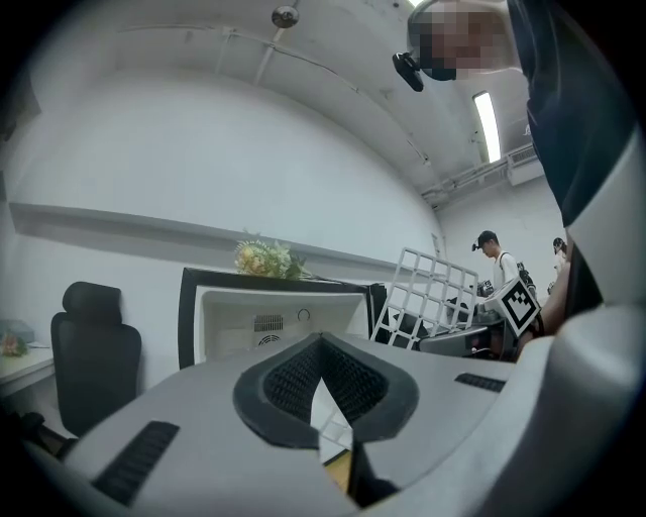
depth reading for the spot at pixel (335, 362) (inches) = 3.3
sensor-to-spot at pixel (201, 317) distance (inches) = 6.5
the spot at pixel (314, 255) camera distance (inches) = 37.7
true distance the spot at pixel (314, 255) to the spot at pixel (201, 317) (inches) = 31.8
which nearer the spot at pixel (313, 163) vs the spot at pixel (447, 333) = spot at pixel (447, 333)
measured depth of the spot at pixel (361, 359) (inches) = 2.7
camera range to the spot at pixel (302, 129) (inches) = 42.1
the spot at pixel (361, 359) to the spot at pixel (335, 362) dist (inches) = 0.9
